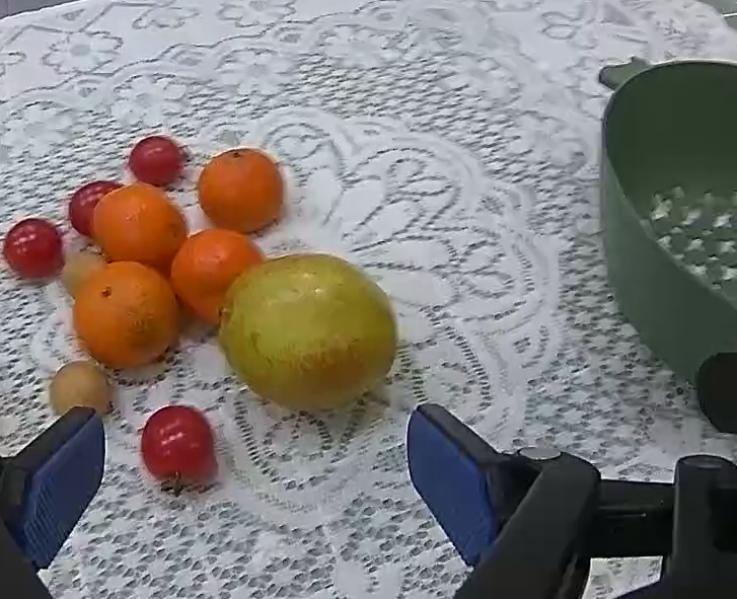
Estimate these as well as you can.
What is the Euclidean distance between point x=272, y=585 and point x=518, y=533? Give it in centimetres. About 20.5 cm.
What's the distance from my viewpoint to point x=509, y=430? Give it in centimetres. About 31.8 cm.
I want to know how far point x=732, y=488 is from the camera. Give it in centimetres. About 9.2 cm.
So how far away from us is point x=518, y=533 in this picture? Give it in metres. About 0.086 m.
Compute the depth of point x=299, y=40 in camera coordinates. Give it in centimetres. About 51.6 cm.
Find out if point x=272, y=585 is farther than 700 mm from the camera No.
